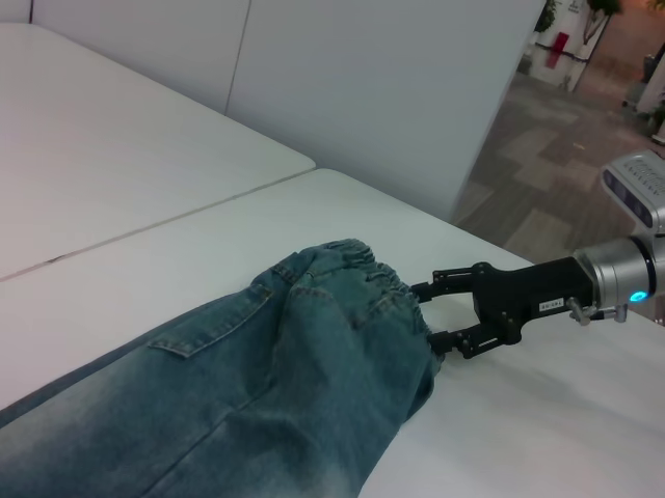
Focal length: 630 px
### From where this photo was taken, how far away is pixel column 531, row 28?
about 79.6 cm

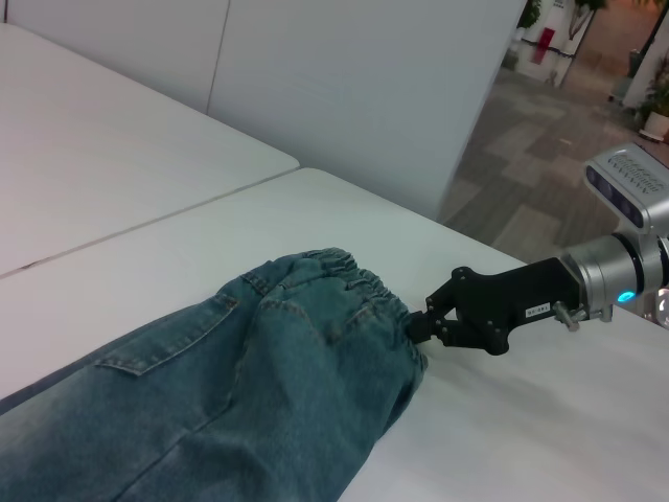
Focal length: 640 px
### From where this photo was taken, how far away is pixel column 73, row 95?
about 88.5 cm

